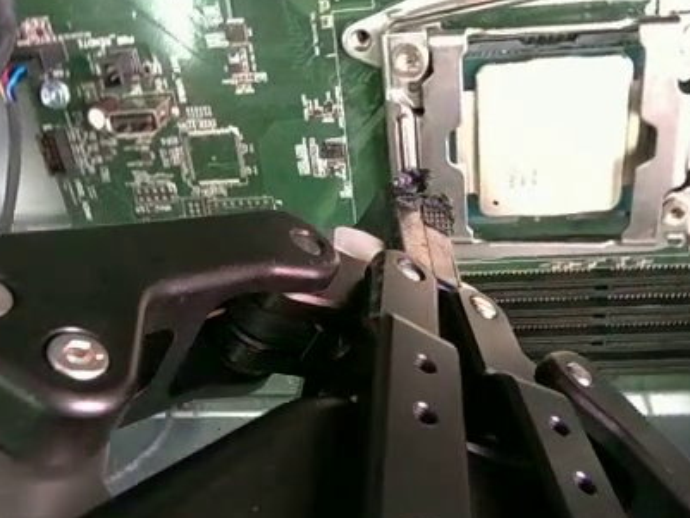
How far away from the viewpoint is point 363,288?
0.119 meters

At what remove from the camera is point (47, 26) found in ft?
0.602

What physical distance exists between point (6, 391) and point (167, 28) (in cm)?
13.7

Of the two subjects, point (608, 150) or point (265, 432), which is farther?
point (608, 150)

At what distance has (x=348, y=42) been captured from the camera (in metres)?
0.176

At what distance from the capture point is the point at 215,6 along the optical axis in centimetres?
17.6

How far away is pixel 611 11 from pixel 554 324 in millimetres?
93

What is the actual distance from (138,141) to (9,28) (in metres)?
0.043

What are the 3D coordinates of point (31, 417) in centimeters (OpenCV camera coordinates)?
(-3.0, 1.5, 6.6)

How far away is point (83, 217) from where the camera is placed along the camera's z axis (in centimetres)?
21.2

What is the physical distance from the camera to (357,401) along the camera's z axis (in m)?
0.090

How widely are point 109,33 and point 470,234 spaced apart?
0.369ft

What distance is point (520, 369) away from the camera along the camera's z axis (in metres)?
0.112

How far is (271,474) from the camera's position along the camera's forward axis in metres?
0.074

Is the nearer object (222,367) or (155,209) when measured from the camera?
(222,367)

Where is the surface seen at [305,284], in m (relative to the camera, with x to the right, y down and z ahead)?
(-0.006, 0.004, 0.108)

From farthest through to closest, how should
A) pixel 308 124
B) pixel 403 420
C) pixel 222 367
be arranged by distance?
pixel 308 124
pixel 222 367
pixel 403 420

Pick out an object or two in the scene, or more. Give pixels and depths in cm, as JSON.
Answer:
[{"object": "silvery cpu cover", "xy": [437, 111], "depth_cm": 17.6}]
